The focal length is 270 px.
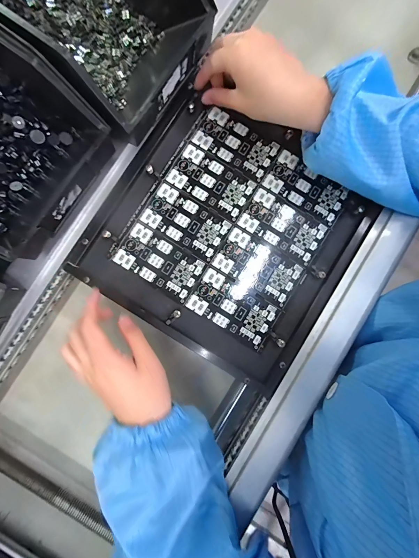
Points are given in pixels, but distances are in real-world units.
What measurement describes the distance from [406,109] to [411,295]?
6.93 inches

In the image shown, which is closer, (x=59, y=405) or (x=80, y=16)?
(x=80, y=16)

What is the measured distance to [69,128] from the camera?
0.275m

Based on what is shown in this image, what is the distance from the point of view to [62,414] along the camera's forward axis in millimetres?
415

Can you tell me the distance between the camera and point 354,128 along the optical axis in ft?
0.851

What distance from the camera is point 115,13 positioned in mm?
309

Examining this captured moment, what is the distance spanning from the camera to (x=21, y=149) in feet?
0.908

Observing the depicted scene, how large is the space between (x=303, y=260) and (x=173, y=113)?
0.770ft

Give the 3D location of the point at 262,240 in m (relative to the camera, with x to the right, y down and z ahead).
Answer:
(0.062, -0.045, 0.318)

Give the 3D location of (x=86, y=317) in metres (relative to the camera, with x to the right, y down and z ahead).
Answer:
(-0.110, 0.035, 0.242)

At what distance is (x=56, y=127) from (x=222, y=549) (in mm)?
422

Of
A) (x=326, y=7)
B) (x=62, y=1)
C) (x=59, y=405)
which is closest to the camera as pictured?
(x=62, y=1)

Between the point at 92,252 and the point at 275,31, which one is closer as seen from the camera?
the point at 92,252

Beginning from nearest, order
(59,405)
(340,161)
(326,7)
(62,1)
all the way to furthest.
(340,161) → (62,1) → (59,405) → (326,7)

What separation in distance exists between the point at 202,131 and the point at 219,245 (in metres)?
0.140

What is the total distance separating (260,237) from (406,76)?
43.6cm

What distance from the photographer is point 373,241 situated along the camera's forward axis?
12.56 inches

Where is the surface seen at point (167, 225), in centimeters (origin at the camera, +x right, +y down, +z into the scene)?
(-4.9, -6.2, 31.6)

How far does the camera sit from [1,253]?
233 mm

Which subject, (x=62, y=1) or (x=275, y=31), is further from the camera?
(x=275, y=31)

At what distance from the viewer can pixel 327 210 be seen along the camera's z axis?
324 mm

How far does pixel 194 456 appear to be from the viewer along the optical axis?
23.5cm

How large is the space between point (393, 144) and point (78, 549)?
0.664 metres
